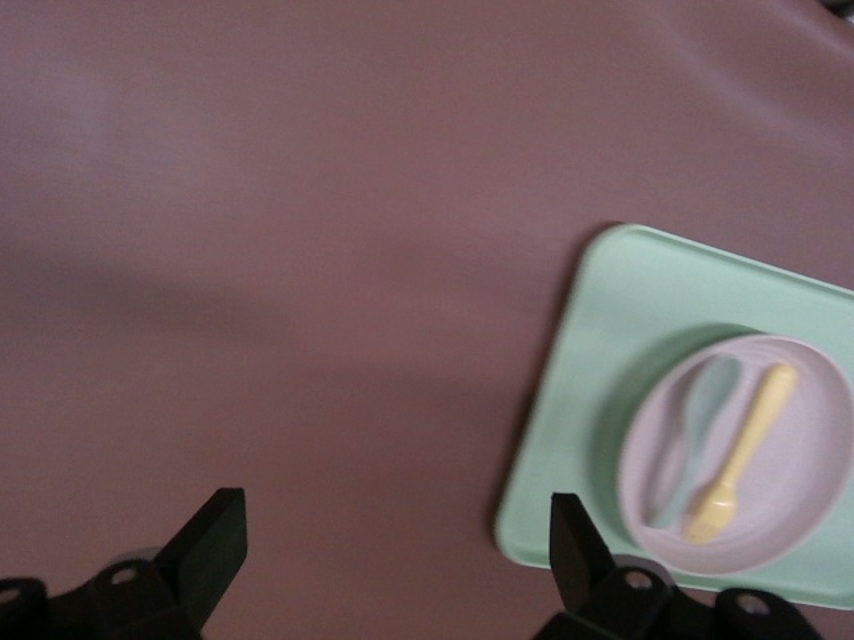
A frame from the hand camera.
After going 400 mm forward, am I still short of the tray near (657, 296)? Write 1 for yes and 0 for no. 0
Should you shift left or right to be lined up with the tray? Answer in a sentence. Relative to the end effector, the tray falls on the right.
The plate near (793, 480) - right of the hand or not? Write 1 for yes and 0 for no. 1
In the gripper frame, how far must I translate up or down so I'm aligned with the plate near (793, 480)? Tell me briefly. Go 85 mm down.
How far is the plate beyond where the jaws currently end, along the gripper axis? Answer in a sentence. Moving straight along its axis, the tool tip reaches the level of the plate after 244 mm.
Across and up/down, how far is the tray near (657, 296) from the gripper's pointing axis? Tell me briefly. Move 170 mm right and 65 mm up.
